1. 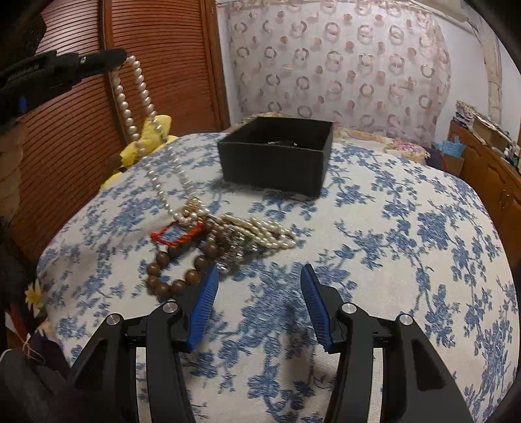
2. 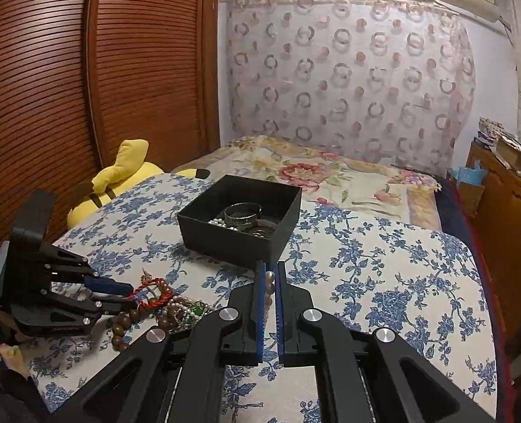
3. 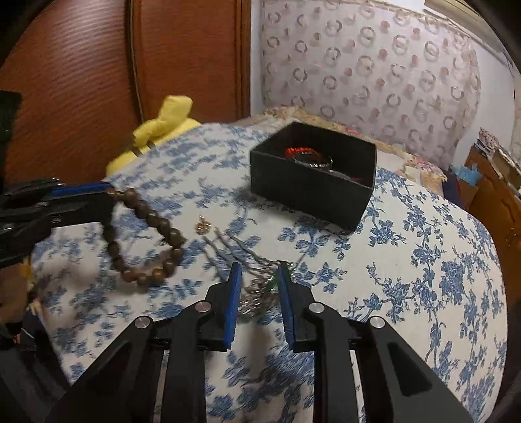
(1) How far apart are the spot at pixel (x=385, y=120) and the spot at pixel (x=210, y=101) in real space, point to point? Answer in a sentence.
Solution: Measured in 3D, the distance from the spot at pixel (x=385, y=120) to the spot at pixel (x=210, y=101) is 161.2cm.
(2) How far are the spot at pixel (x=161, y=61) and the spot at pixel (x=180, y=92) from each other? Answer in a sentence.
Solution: The actual distance between the spot at pixel (x=161, y=61) and the spot at pixel (x=180, y=92) is close to 20.6cm.
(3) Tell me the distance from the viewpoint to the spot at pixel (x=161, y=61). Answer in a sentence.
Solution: Measured from the camera, the spot at pixel (x=161, y=61) is 59.8cm away.
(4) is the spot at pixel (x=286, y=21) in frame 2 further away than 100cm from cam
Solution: Yes
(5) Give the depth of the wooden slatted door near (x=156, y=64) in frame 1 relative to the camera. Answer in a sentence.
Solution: The camera is separated from the wooden slatted door near (x=156, y=64) in frame 1 by 68.5cm.
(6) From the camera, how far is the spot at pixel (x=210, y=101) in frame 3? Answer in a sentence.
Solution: The camera is separated from the spot at pixel (x=210, y=101) in frame 3 by 99.0cm.
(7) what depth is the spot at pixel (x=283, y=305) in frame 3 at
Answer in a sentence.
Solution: The estimated depth of the spot at pixel (x=283, y=305) in frame 3 from the camera is 8.8cm.
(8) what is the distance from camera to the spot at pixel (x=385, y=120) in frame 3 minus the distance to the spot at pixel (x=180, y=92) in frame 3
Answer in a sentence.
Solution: From the camera, the spot at pixel (x=385, y=120) in frame 3 is more distant than the spot at pixel (x=180, y=92) in frame 3 by 70.4cm.
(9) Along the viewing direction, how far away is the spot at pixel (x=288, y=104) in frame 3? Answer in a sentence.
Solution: Along the camera's viewing axis, the spot at pixel (x=288, y=104) in frame 3 is 194.1cm out.
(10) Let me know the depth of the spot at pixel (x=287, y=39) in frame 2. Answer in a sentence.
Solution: Relative to the camera, the spot at pixel (x=287, y=39) in frame 2 sits at a depth of 167.1cm.
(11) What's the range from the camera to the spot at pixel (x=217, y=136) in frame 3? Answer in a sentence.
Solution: The camera is separated from the spot at pixel (x=217, y=136) in frame 3 by 37.0cm.
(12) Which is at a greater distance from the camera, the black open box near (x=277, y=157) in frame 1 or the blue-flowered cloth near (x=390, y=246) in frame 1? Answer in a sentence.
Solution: From the camera's viewpoint, the farther of the black open box near (x=277, y=157) in frame 1 and the blue-flowered cloth near (x=390, y=246) in frame 1 is the black open box.
